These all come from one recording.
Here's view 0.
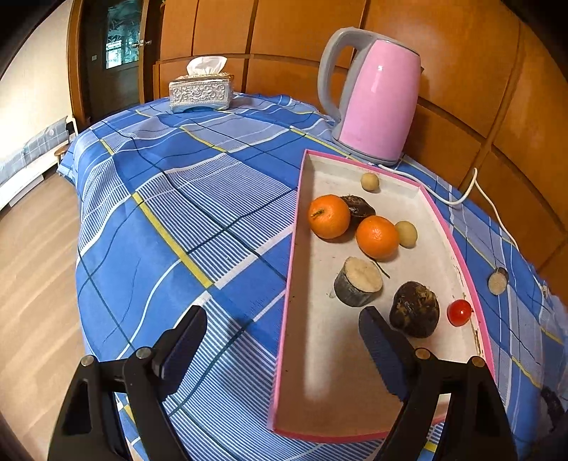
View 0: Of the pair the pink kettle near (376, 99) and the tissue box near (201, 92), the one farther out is the tissue box.
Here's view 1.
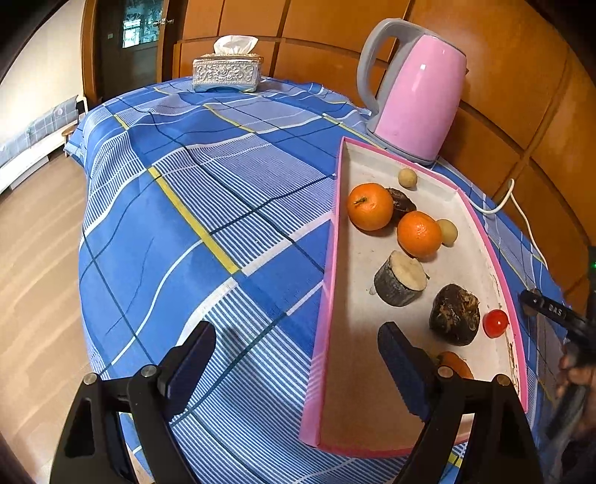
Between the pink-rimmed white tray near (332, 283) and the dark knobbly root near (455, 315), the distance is 9.4 cm.
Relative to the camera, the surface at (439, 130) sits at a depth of 27.7 cm.
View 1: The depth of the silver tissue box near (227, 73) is 38.7 cm.
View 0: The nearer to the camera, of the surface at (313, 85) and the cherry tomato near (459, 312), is the cherry tomato near (459, 312).
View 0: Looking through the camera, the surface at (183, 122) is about 38.9 cm away.
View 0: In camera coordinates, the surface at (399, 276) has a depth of 18.3 cm.
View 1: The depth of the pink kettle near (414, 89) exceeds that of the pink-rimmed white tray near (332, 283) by 12.6 cm.
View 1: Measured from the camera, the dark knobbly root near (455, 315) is 12.5 cm away.
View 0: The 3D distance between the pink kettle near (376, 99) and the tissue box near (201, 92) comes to 42.0 cm.
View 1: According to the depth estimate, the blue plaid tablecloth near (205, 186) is 18.5 cm from the camera.
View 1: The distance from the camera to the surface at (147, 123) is 24.6 cm.
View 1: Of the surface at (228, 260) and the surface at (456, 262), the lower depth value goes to the surface at (228, 260).
